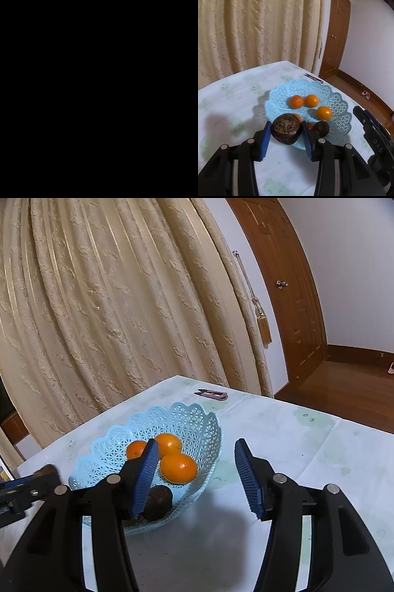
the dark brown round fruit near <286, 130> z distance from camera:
4 inches
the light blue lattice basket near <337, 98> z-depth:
10 inches
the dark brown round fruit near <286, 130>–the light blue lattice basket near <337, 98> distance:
8 inches
